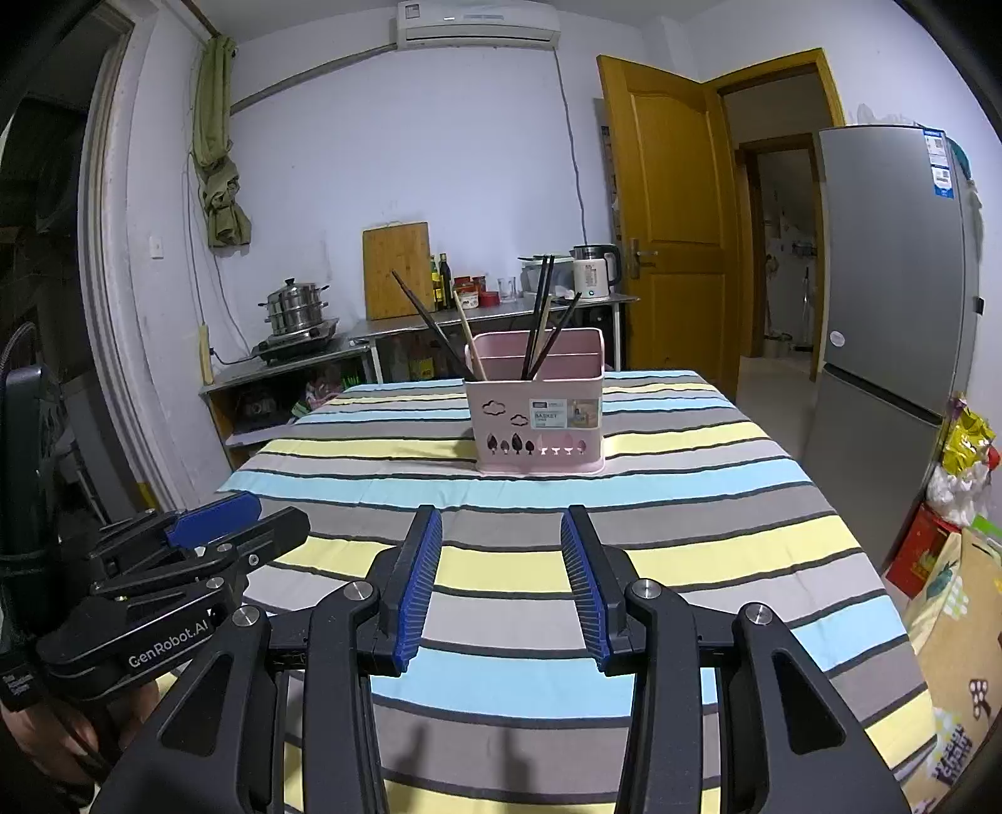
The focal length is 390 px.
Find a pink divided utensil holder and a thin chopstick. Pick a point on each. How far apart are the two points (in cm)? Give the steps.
Pink divided utensil holder: pixel (540, 425), depth ≈ 40.6 cm
Thin chopstick: pixel (461, 365), depth ≈ 40.9 cm
Difference in the image plane ≈ 10.6 cm
Depth difference = 40.9 − 40.6 = 0.3 cm
Total distance = √(difference in the image plane² + depth difference²) = √(10.6² + 0.3²) = 10.6 cm
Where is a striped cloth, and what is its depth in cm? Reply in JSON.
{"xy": [502, 716], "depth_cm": 17.9}
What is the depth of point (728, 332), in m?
1.885
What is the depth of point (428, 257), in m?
1.648
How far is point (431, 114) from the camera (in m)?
1.438
